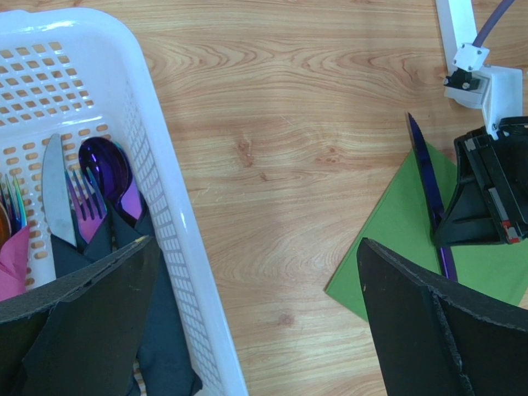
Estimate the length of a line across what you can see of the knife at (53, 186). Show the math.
True size: about 8.5 cm
Edges: (48, 143), (61, 239)
Apparent size = sqrt((61 - 48)^2 + (239 - 143)^2) = 97 px
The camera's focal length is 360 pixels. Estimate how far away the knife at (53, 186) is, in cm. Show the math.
Distance = focal length * true size / apparent size = 360 * 8.5 / 97 = 31.5 cm
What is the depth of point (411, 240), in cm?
38.1
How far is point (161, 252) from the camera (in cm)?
30.4
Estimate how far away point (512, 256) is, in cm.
40.3
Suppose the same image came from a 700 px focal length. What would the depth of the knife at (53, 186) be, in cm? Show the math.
Distance = focal length * true size / apparent size = 700 * 8.5 / 97 = 61.3 cm
